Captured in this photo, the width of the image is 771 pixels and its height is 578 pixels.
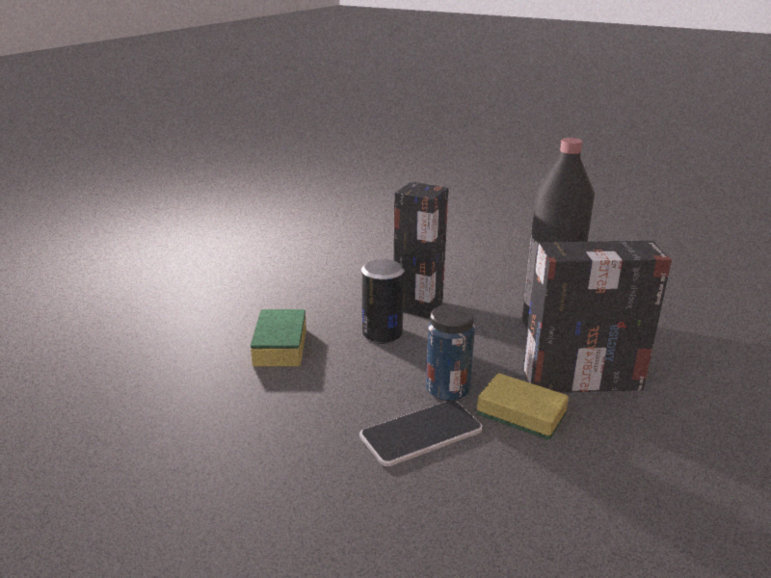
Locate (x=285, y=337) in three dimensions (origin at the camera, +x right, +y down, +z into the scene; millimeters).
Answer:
(-151, 74, 1058)

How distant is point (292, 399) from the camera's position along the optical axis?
0.98 meters

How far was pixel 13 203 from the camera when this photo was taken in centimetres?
166.4

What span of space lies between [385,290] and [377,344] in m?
0.10

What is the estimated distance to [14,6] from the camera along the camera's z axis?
11.565 feet

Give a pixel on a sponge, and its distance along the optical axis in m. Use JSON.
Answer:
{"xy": [279, 337], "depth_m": 1.058}

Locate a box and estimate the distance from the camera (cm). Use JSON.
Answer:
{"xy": [421, 245], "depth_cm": 113.3}

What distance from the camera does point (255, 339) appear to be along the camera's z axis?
1.05 meters

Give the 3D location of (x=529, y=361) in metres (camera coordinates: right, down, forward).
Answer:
(0.209, 0.106, 1.014)

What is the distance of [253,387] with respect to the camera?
100.8 centimetres

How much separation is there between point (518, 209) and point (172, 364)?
92.2cm

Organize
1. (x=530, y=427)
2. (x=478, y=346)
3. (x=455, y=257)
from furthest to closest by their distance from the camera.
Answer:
(x=455, y=257) > (x=478, y=346) > (x=530, y=427)

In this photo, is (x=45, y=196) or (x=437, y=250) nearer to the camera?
(x=437, y=250)

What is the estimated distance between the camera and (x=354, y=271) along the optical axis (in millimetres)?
1350

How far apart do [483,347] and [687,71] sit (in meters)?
2.72

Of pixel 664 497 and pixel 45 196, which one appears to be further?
pixel 45 196

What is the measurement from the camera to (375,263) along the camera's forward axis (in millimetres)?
1097

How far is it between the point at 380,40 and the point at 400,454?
360.2cm

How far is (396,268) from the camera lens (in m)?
1.08
